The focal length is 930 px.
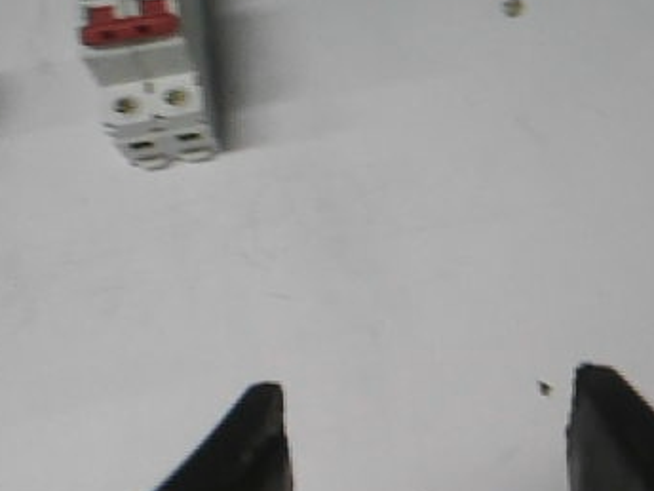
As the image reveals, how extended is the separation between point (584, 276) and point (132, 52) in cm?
18.6

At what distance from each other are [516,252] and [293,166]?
96 millimetres

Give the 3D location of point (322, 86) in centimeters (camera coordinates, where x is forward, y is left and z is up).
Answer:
(39.0, 0.2, 6.6)

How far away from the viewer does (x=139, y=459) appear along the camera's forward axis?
348 mm

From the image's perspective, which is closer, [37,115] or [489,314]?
[489,314]

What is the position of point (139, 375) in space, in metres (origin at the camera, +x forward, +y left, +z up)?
(0.358, 0.068, -0.047)

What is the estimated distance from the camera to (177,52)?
331mm

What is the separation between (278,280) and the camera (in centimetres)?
36.5

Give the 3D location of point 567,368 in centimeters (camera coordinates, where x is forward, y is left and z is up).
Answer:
(34.6, -9.0, -4.6)

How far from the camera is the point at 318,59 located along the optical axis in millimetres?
394

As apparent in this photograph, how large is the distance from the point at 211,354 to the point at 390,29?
6.10 inches

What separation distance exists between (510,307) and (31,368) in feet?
0.586

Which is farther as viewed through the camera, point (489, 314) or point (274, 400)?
point (489, 314)

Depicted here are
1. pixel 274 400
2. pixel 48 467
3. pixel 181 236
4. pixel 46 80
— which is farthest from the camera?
pixel 46 80

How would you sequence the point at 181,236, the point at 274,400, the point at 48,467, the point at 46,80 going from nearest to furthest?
the point at 274,400 → the point at 48,467 → the point at 181,236 → the point at 46,80

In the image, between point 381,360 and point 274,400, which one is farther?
point 381,360

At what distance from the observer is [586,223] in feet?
1.192

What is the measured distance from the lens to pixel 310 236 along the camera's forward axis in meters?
0.370

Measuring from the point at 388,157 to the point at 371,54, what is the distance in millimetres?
48

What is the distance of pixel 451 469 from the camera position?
1.109ft

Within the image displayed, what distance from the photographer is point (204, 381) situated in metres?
0.355

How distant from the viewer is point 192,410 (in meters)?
0.352

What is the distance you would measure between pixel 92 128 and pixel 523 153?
175mm
